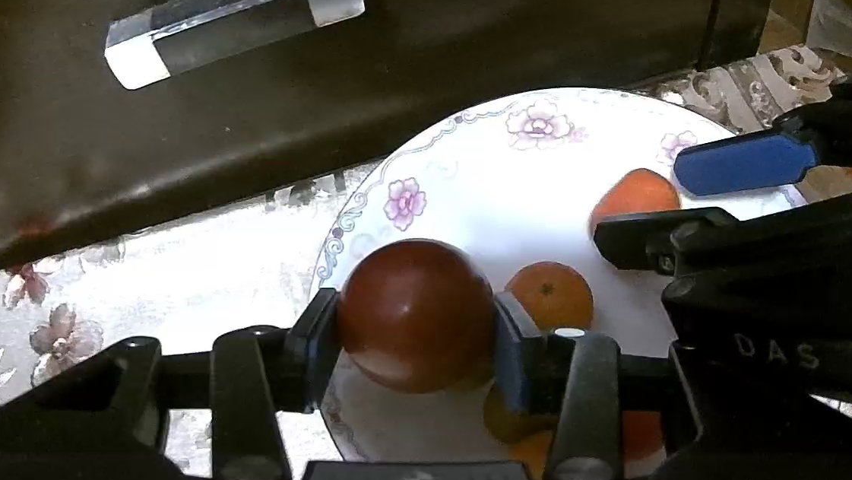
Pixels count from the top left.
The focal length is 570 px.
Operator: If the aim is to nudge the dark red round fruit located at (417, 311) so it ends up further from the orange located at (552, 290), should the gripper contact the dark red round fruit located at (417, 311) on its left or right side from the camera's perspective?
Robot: right
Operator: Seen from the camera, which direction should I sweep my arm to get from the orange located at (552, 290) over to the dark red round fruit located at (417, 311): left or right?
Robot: left
